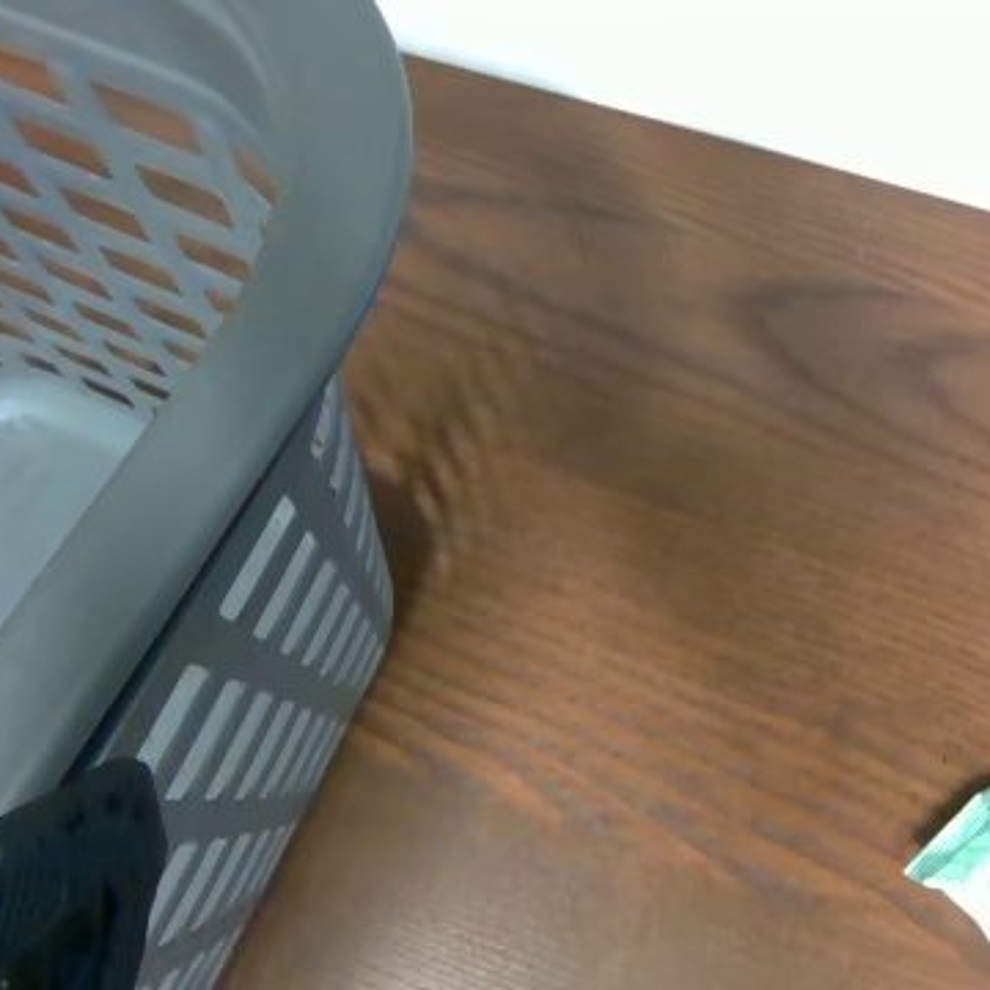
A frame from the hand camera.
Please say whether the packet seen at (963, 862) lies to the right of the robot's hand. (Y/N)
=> Y
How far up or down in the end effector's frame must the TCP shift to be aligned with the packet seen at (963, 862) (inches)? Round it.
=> down 8
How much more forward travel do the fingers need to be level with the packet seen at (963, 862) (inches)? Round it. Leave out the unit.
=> 7
